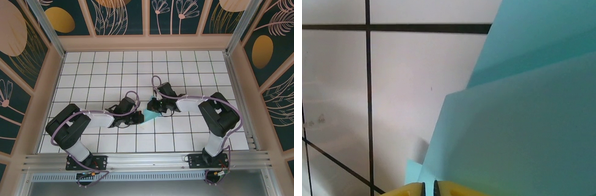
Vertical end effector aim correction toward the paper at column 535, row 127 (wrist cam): up
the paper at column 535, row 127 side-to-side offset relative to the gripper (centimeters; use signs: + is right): 3.4
